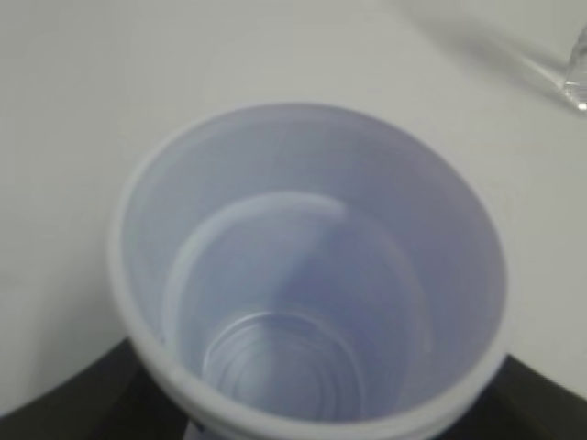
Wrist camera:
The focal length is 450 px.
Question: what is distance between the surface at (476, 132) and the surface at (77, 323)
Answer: 22.5 cm

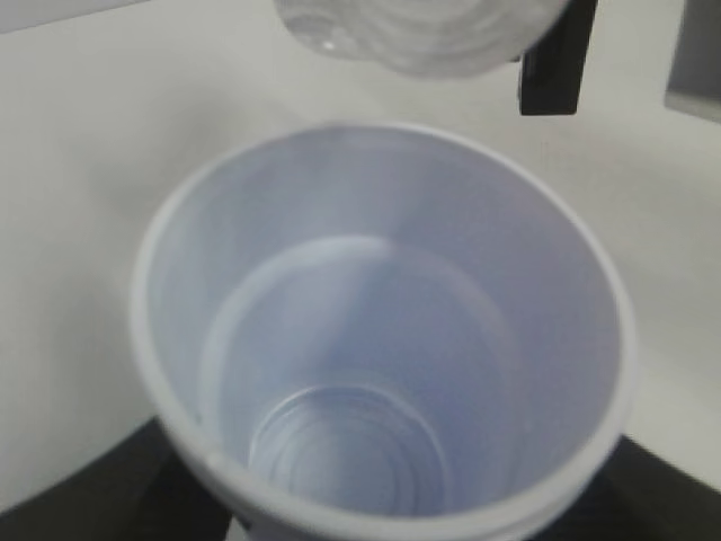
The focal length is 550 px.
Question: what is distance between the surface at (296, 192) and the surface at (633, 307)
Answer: 20.2 cm

